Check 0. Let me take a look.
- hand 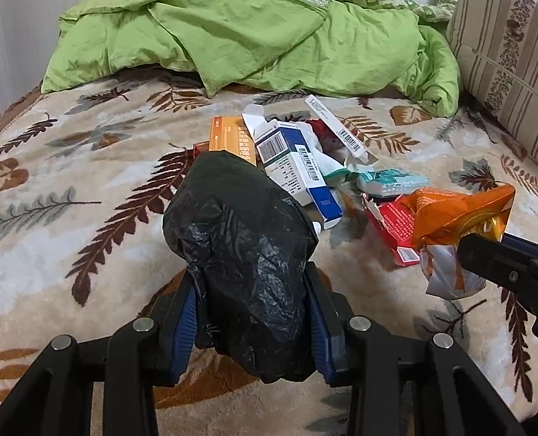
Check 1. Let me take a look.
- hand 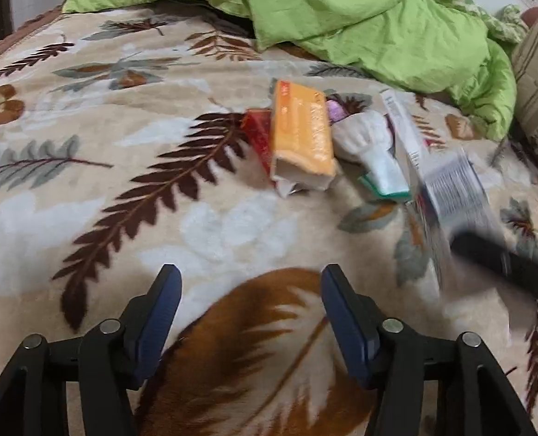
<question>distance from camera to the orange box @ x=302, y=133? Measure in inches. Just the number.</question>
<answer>8</answer>
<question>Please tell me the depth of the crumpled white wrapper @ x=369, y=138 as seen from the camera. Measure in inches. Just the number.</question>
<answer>9</answer>
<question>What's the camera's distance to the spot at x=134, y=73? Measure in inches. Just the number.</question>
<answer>11</answer>
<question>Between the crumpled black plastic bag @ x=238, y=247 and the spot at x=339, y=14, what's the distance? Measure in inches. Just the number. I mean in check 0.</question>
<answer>28</answer>
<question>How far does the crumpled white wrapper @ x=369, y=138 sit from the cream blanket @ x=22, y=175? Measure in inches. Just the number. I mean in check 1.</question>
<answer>12</answer>
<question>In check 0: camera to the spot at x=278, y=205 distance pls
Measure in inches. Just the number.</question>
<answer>4</answer>
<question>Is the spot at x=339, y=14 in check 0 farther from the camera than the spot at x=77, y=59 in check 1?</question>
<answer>yes</answer>
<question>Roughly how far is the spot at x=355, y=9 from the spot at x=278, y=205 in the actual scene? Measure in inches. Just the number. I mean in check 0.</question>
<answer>30</answer>
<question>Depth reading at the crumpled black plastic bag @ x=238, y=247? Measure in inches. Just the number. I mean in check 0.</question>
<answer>4</answer>
